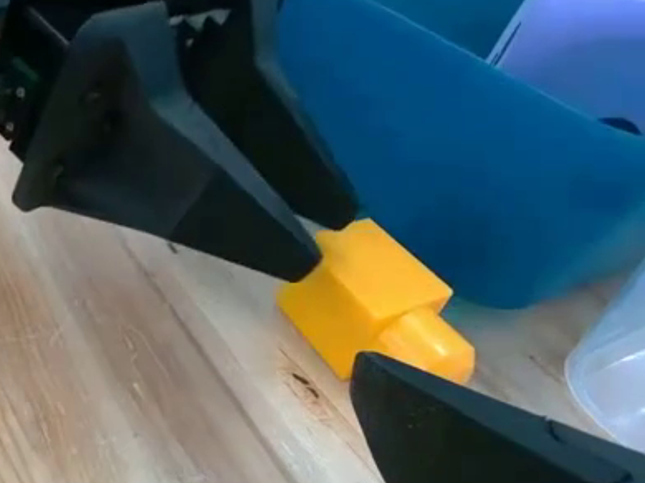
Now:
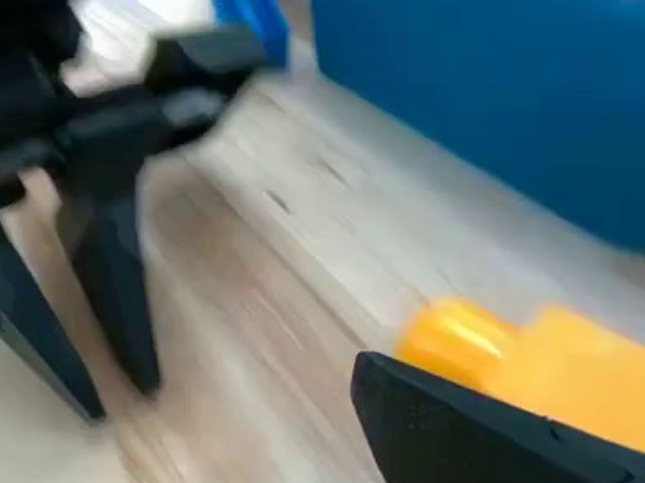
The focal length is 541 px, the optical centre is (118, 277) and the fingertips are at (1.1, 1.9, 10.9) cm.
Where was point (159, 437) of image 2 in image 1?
[24, 458]
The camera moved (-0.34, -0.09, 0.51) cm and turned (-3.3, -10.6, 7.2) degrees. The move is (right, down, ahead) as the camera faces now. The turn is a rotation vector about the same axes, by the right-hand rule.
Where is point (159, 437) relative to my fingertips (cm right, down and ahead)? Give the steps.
Same point in image 1: (24, 458)
Lens distortion: small, but there's too little parallax to triangulate reliably
Depth by eye ~ 15.1 cm
Right of the camera = (x - centre x) * depth / focal length = (159 - 118) * 15.1 / 541 = 1.1 cm
Down from the camera = (y - centre y) * depth / focal length = (437 - 277) * 15.1 / 541 = 4.5 cm
From the fingertips = (right, down, depth) - fingertips = (1.1, 4.5, 15.1) - (1.1, 1.9, 10.9) = (0.0, 2.6, 4.2) cm
Between the fingers? no
